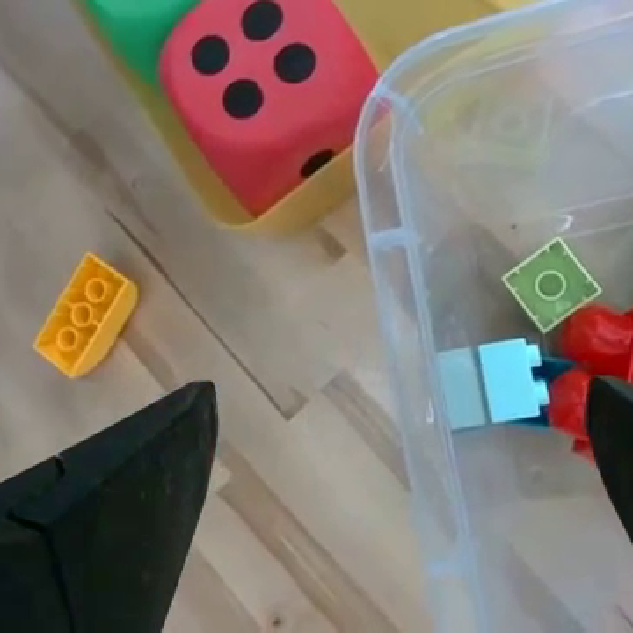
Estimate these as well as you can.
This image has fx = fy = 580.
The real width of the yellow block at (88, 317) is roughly 3.9 centimeters.
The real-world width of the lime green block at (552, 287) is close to 3.2 centimeters.
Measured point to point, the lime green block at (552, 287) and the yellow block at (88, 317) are 25.1 centimeters apart.
